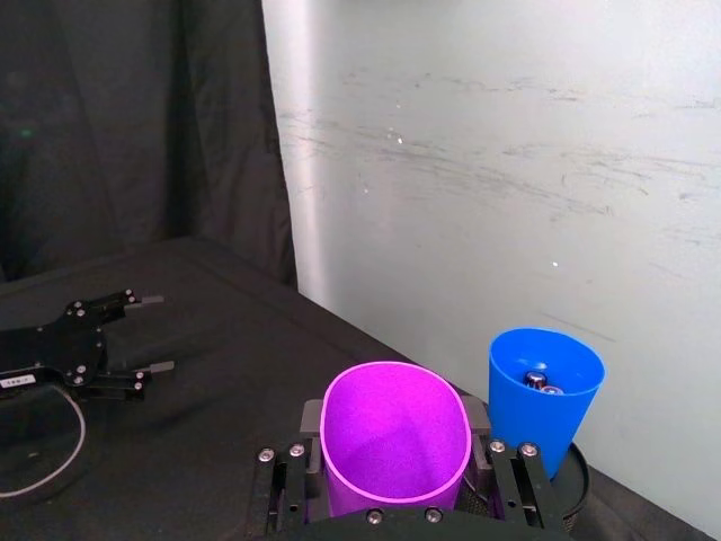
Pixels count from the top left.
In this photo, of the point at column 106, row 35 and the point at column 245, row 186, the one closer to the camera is the point at column 106, row 35.
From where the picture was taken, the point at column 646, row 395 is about 64.5 cm away.
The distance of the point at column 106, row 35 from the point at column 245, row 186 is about 35.5 cm.
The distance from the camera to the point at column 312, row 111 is 96.5 cm.
